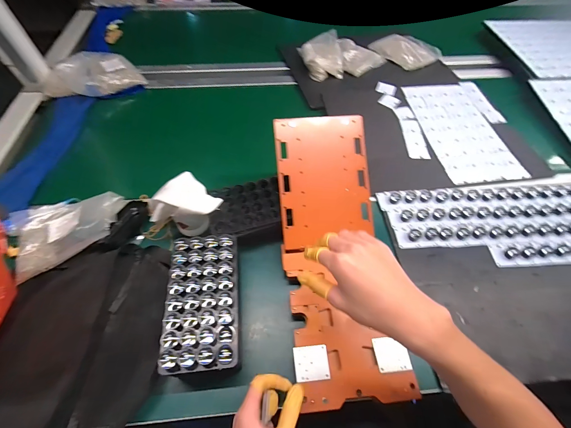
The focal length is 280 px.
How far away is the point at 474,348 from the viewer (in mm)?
277

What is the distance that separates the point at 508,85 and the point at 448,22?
38.4 centimetres

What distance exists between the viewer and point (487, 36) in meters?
0.951

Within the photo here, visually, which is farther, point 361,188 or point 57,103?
point 57,103

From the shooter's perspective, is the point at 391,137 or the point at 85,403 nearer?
the point at 85,403

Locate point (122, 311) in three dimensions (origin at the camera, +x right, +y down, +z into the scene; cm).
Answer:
(-25.4, 15.3, 43.2)

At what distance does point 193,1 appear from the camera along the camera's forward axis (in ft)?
3.595

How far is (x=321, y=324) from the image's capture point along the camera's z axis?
0.429 meters

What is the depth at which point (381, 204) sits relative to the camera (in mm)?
582

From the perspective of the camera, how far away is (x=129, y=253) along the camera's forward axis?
1.549 ft

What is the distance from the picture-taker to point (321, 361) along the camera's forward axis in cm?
39.9

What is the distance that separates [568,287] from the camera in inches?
20.44

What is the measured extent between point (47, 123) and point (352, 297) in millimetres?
897

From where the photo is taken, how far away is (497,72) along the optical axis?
866mm

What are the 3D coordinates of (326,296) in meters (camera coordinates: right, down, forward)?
(0.045, 0.092, 0.306)

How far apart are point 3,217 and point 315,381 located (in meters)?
0.621

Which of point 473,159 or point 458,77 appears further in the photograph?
point 458,77

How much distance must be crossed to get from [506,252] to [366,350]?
0.339 metres

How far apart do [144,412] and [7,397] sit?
172mm

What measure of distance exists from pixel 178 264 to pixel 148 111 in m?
0.614

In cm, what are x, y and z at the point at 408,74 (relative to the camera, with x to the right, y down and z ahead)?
(36.5, -41.5, 82.3)

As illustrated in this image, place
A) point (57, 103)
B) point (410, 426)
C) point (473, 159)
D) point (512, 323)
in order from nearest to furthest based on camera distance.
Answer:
point (512, 323), point (473, 159), point (57, 103), point (410, 426)

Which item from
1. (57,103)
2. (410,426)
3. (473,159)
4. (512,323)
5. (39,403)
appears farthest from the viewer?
(410,426)
